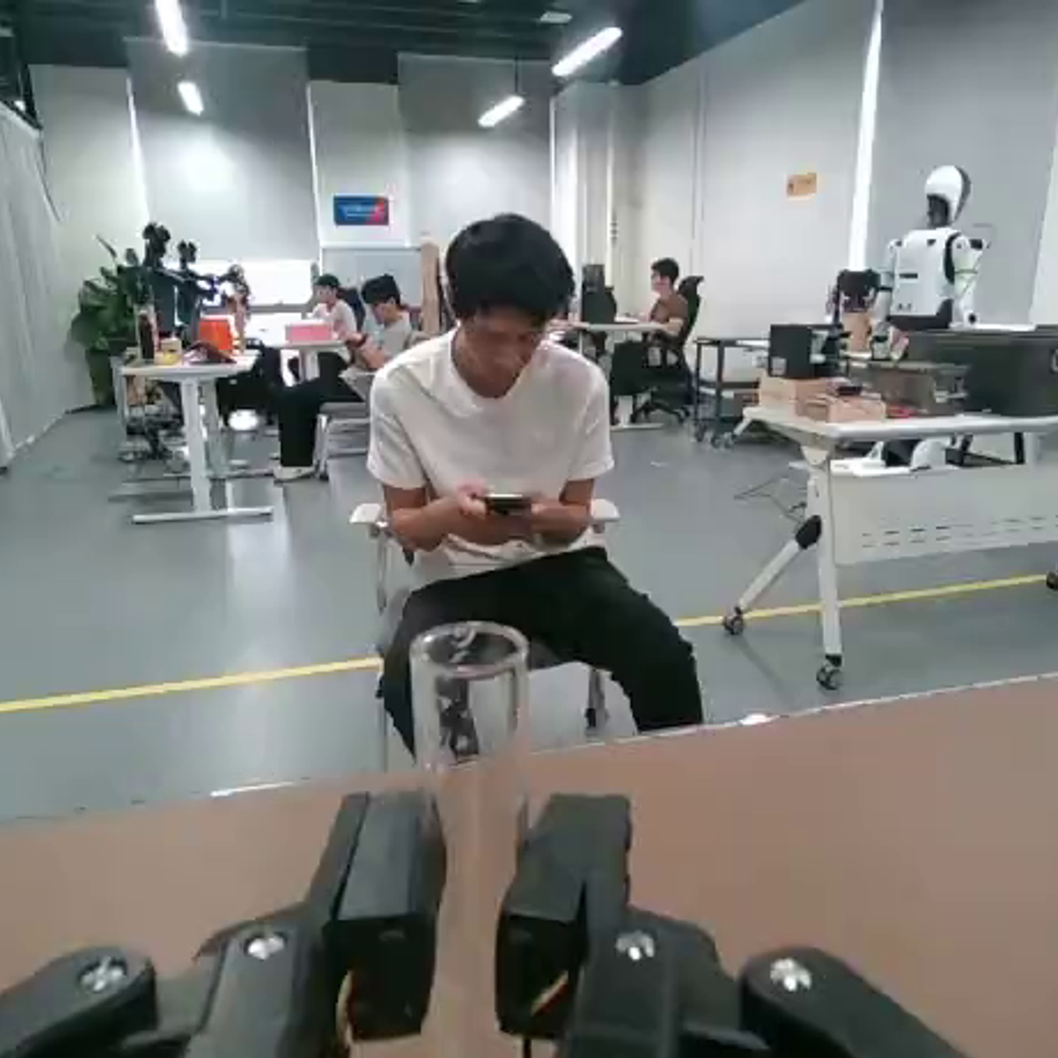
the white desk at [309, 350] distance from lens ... 534.6cm
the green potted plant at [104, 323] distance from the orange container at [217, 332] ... 280.1cm
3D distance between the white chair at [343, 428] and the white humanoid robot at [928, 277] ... 401.4cm
